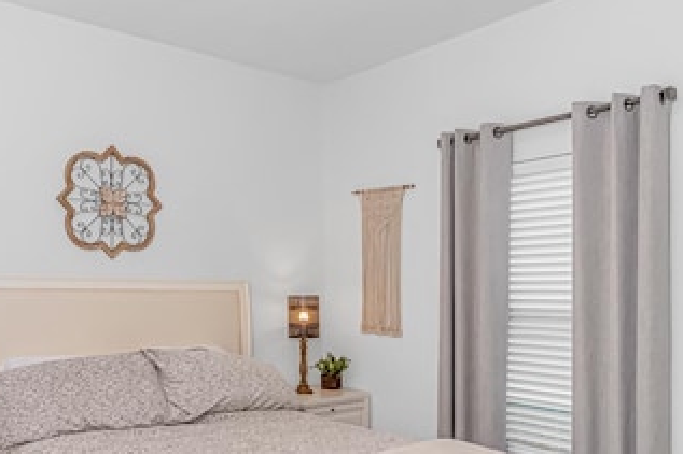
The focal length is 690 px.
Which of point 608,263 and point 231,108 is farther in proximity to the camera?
point 231,108

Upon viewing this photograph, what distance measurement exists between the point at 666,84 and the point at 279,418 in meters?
2.20

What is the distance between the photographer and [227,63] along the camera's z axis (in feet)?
13.8

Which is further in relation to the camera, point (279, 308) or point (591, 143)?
point (279, 308)

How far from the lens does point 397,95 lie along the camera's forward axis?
425 centimetres

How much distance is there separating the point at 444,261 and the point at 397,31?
125 cm

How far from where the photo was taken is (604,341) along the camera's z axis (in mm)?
3194

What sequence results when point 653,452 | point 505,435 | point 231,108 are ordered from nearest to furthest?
point 653,452 < point 505,435 < point 231,108

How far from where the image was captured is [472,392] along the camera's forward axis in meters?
3.64

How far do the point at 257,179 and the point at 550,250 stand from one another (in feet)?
5.79

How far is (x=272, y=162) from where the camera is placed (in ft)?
14.5

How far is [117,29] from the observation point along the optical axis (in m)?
3.64

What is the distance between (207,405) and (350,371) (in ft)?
4.77

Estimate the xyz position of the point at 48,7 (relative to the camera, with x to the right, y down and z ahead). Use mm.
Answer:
(-1450, -1081, 3335)

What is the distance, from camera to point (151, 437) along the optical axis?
8.75 feet

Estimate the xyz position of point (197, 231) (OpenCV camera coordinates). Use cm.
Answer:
(-85, 3, 396)

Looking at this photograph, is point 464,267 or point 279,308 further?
point 279,308

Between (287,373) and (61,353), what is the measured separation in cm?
156

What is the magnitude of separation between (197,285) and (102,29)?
1.47 meters

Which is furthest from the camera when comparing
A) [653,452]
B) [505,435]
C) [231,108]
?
[231,108]

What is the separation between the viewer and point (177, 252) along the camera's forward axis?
3.85 metres

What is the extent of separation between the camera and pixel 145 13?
346 cm

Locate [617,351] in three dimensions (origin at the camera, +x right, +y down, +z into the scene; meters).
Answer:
(1.14, 0.54, 3.08)
